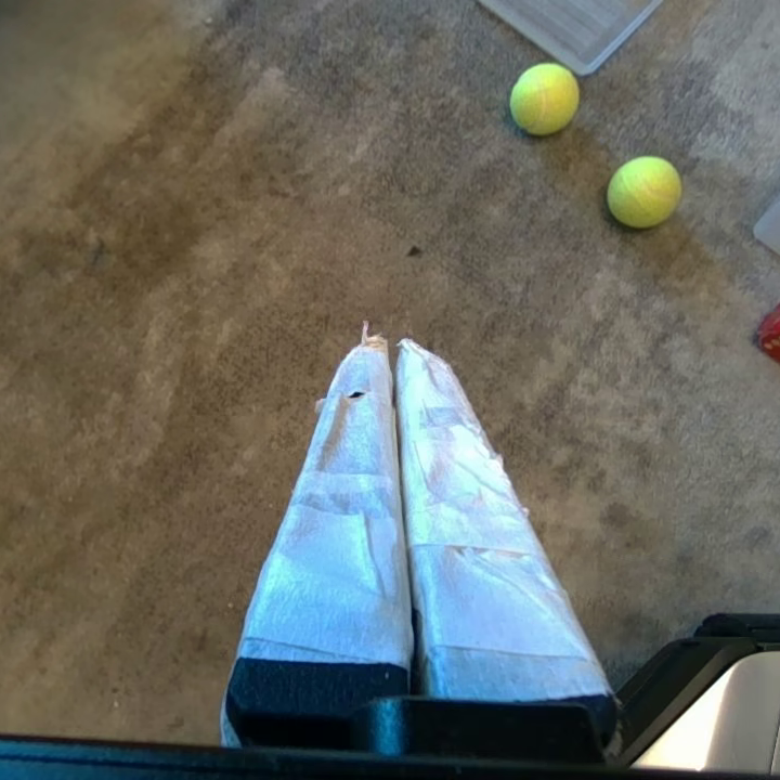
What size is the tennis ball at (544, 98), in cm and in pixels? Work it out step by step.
Real span: about 6.5 cm
Opposite edges: (521, 75), (568, 122)
Span in pixels = sqrt((568 - 521)^2 + (122 - 75)^2) = 66 px
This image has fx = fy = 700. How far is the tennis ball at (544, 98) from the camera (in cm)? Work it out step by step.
Depth = focal length * real span / span in pixels = 700 * 6.5 / 66 = 68.9 cm
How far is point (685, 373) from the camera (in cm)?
67.1
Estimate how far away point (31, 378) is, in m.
0.67
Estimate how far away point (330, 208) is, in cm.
71.1
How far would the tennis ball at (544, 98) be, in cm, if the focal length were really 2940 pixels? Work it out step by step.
Depth = focal length * real span / span in pixels = 2940 * 6.5 / 66 = 289.5 cm
